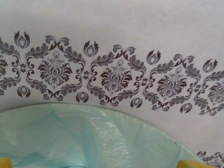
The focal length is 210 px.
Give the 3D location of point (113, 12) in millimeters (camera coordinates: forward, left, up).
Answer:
(170, -1, 58)

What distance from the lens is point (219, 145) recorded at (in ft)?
0.946

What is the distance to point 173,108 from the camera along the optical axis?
0.240 meters

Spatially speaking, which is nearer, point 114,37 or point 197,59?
point 114,37

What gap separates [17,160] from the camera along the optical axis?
0.202 metres

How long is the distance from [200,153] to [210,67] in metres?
0.141

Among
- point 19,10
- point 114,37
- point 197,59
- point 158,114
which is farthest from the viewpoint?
point 158,114

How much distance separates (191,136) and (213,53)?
0.386 ft

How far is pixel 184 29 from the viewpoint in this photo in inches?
7.37

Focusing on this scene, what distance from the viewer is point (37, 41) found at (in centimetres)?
17.4

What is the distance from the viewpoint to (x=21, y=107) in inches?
8.32

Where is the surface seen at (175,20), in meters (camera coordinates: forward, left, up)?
(0.181, -0.053, 0.053)

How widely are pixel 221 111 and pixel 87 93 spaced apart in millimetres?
160

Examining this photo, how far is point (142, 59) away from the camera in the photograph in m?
0.199

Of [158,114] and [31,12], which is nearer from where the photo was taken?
[31,12]

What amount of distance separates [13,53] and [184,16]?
0.494ft

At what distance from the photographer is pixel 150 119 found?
245mm
